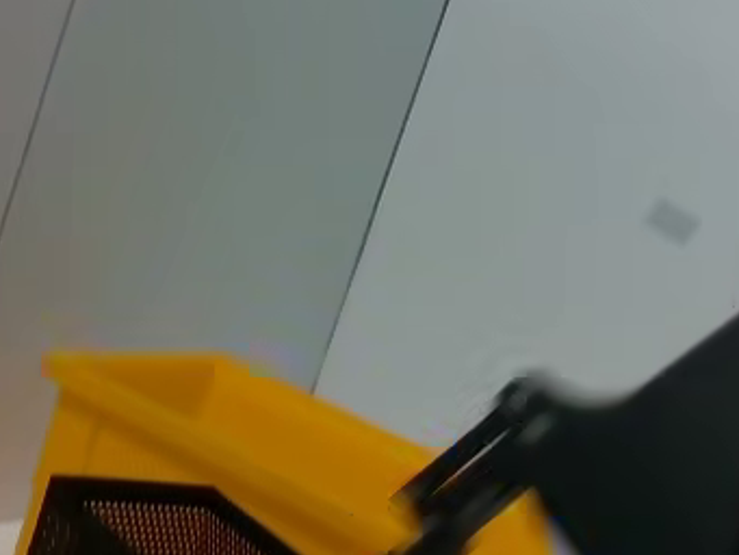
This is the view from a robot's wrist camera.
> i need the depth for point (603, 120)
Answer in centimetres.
91.1 cm.
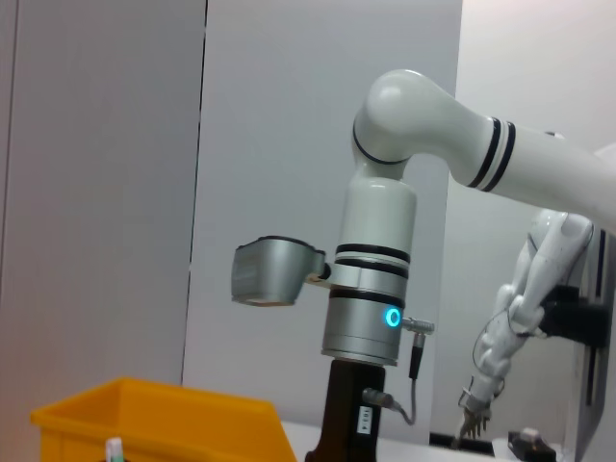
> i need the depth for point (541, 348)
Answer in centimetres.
253.8 cm.
